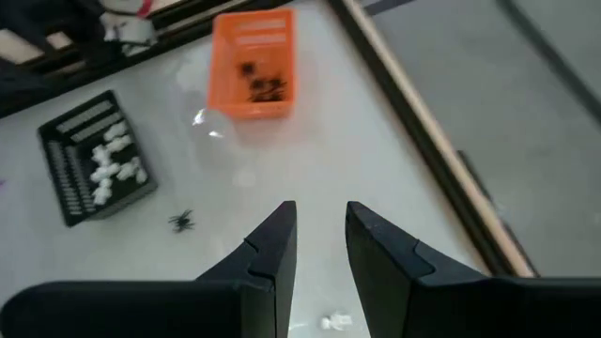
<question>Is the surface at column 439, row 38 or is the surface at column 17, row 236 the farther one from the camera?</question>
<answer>the surface at column 439, row 38</answer>
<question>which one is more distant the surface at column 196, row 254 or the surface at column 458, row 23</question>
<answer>the surface at column 458, row 23</answer>
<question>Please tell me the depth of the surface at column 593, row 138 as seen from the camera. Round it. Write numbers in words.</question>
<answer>one hundred twenty-two centimetres</answer>
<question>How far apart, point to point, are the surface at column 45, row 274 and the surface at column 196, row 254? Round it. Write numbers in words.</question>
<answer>twenty centimetres</answer>
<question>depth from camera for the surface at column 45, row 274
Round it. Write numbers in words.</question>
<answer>forty centimetres</answer>
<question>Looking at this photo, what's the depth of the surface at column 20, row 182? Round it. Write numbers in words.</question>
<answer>forty-five centimetres</answer>
